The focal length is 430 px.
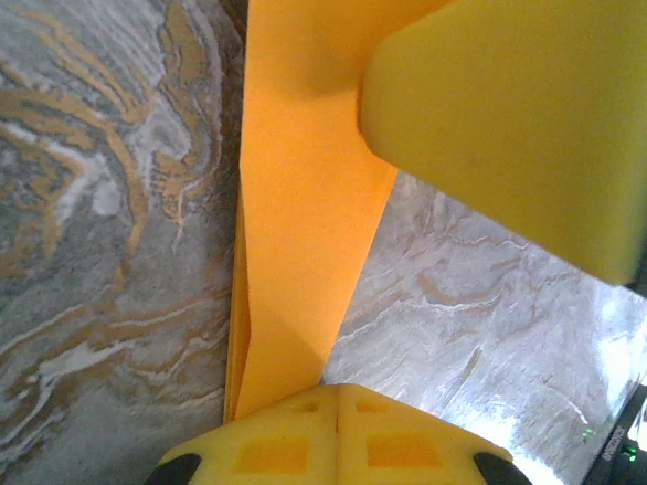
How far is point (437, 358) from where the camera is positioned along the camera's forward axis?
125 mm

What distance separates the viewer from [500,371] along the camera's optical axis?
6.30 inches

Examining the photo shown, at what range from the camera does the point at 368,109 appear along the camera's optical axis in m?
0.066

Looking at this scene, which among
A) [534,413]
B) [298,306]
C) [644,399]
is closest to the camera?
[298,306]

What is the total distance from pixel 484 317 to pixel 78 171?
125mm

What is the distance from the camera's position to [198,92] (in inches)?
2.43

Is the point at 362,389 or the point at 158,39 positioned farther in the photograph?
the point at 362,389

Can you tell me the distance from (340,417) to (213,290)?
0.100 feet

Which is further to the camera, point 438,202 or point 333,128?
point 438,202

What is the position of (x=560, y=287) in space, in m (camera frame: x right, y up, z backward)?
(0.104, -0.020, -0.187)

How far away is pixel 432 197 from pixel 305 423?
0.202 ft

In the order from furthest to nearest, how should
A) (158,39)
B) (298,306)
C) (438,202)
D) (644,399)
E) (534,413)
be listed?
(644,399)
(534,413)
(438,202)
(298,306)
(158,39)

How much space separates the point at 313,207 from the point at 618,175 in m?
0.047

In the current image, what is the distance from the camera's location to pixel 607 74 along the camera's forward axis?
0.038 metres

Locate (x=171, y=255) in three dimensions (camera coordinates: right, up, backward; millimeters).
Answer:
(-22, -2, -64)

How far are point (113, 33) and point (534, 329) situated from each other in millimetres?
178

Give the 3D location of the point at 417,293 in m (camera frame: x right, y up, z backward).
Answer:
(0.024, -0.013, -0.111)

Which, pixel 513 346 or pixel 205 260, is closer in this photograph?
pixel 205 260

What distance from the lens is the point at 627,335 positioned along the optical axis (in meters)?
0.318

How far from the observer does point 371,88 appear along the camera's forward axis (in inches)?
2.52

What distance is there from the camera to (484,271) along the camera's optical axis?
0.438 feet

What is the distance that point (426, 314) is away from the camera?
0.380ft

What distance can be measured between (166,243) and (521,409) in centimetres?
17.9
